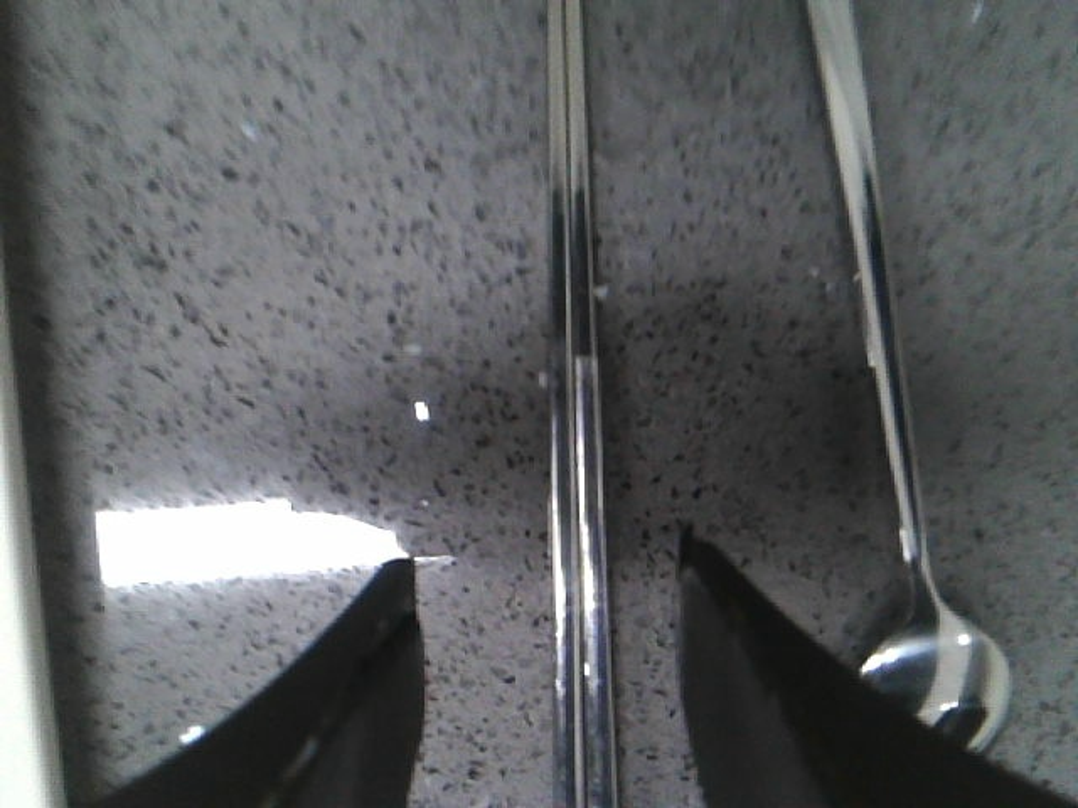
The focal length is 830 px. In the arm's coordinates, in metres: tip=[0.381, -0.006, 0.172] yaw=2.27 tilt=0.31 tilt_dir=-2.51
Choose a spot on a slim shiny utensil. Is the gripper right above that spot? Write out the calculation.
Slim shiny utensil: pixel (585, 749)
Where the gripper would land: (546, 517)
Offset right in the picture ≈ 0.008 m
Offset up in the picture ≈ -0.051 m
Picture right, in the arm's axes = (cos(yaw), sin(yaw)) = (cos(2.27), sin(2.27)) = (-0.644, 0.765)
Picture up, in the arm's axes = (-sin(yaw), cos(yaw)) = (-0.765, -0.644)
Move = offset right × picture right + offset up × picture up = 0.008 × (-0.644, 0.765) + (-0.051) × (-0.765, -0.644) = (0.034, 0.039) m
Target = tip + move = (0.381, -0.006) + (0.034, 0.039) = (0.415, 0.033) m
Length of the move = √(0.034² + 0.039²) = 0.052 m
Lined up (within 0.02 m)? 0.052 ≥ 0.02, so no
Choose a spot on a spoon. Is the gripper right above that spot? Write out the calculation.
Spoon: pixel (937, 665)
Where the gripper would land: (546, 517)
Offset right in the picture ≈ 0.085 m
Offset up in the picture ≈ -0.035 m
Picture right, in the arm's axes = (cos(yaw), sin(yaw)) = (cos(2.27), sin(2.27)) = (-0.644, 0.765)
Picture up, in the arm's axes = (-sin(yaw), cos(yaw)) = (-0.765, -0.644)
Move = offset right × picture right + offset up × picture up = 0.085 × (-0.644, 0.765) + (-0.035) × (-0.765, -0.644) = (-0.028, 0.088) m
Target = tip + move = (0.381, -0.006) + (-0.028, 0.088) = (0.353, 0.082) m
Length of the move = √((-0.028)² + 0.088²) = 0.092 m
Lined up (within 0.02 m)? 0.092 ≥ 0.02, so no
